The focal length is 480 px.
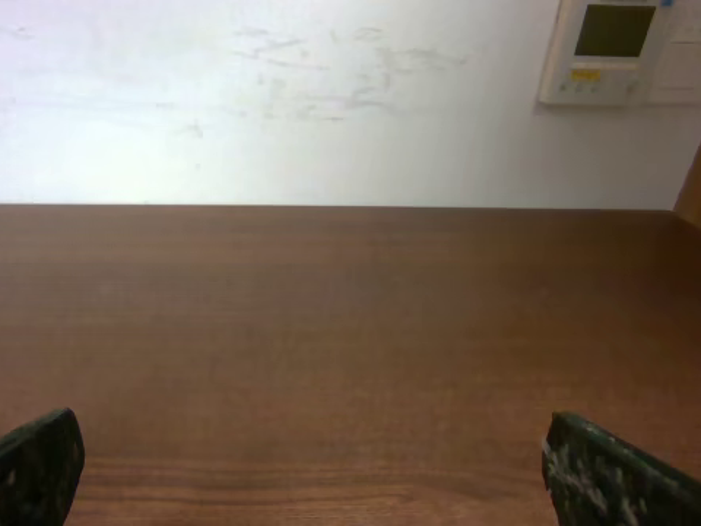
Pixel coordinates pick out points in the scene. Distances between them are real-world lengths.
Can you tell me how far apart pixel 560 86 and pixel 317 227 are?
1.115ft

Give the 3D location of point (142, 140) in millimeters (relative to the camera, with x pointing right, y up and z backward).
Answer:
(-253, 148, -557)

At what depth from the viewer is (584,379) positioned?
0.376m

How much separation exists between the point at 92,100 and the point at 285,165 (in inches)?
9.34

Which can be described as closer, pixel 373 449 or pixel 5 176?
pixel 373 449

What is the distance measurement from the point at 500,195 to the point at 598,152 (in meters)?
0.136

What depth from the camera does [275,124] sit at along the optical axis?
57.2cm

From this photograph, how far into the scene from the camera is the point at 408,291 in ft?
1.519

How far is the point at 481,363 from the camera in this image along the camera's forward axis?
382 mm

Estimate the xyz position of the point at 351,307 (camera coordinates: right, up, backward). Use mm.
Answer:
(0, -40, -430)

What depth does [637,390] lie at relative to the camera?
371 millimetres

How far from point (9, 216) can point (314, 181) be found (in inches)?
14.66

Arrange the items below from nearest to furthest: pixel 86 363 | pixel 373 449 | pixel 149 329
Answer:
pixel 373 449 < pixel 86 363 < pixel 149 329

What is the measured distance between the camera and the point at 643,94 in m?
0.612

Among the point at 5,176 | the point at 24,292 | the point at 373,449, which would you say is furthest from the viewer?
the point at 5,176

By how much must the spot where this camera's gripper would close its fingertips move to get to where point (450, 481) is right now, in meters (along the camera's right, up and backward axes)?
(0.066, -0.095, -0.191)

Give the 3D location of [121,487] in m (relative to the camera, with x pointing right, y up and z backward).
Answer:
(-0.130, -0.127, -0.258)

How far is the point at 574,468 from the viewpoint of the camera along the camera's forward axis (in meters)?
0.088

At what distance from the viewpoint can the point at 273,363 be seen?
0.359m

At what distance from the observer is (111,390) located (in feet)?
1.046

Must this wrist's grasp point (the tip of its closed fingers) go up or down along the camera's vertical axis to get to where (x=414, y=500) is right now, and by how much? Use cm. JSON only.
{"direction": "down", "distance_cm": 10.1}

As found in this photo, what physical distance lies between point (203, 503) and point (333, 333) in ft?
0.564

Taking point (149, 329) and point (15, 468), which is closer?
point (15, 468)

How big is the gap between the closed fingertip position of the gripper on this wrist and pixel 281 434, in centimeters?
22.4

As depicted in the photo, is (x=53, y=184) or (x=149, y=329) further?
(x=53, y=184)

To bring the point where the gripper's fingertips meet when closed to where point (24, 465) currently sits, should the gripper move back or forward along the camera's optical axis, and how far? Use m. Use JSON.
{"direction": "back", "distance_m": 0.022}

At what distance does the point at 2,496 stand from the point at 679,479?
99 millimetres
